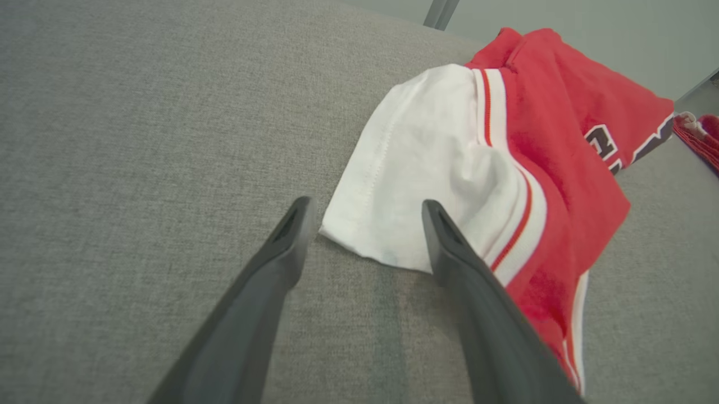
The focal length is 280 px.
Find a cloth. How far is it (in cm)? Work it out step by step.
Pixel: (503, 135)
Opposite edges: (382, 101), (611, 237)
Apparent span = √((611 − 382)² + (237 − 101)²) = 266 px
Real span ≈ 13.6 cm
Distance = focal length × real span / apparent span = 280 × 13.6 / 266 = 14.3 cm
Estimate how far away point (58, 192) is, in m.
0.107
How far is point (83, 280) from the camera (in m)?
0.095
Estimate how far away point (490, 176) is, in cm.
12.2
